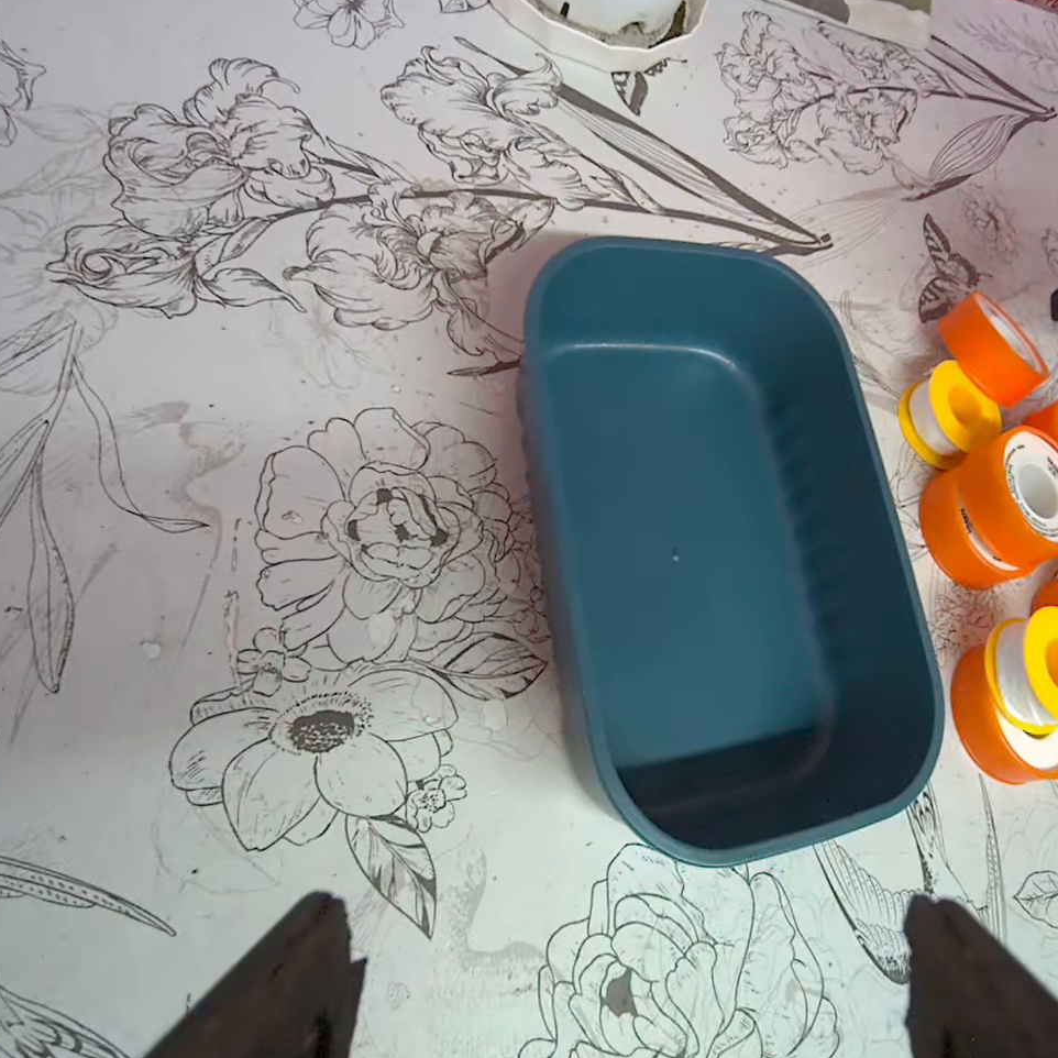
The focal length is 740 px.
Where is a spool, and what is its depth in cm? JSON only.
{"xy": [996, 355], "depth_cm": 44.2}
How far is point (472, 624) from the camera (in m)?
0.32
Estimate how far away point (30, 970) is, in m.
0.23
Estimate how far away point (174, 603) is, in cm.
28.0
